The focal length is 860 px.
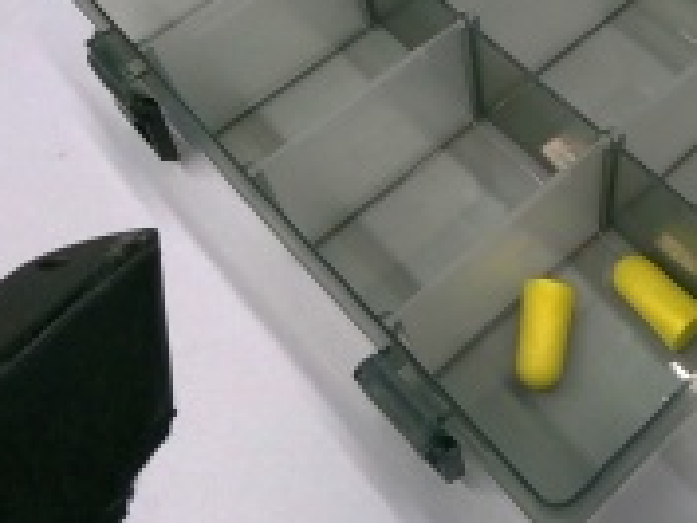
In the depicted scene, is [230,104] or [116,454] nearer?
[116,454]

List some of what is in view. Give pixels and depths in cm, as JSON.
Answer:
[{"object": "box", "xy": [494, 92], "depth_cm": 21.4}]

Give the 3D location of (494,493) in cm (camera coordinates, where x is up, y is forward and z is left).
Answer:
(-5.2, 19.3, -3.3)

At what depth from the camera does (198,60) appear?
0.227 m

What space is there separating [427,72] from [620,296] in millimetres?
72

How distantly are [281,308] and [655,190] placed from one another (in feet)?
0.325

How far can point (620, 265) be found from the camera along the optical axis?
0.654 ft

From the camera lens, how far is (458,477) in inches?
7.33

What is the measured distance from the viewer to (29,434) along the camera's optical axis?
0.072m

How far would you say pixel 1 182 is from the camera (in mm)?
263

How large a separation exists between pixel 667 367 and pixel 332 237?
9.1 centimetres

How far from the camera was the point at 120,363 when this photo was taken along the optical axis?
0.085 m

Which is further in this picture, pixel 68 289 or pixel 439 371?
pixel 439 371

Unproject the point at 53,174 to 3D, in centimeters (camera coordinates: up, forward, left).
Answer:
(2.5, 26.0, 8.2)

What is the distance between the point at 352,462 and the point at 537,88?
96 millimetres

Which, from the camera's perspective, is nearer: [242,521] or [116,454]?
[116,454]

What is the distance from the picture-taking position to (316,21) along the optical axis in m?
0.242

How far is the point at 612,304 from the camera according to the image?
203 millimetres
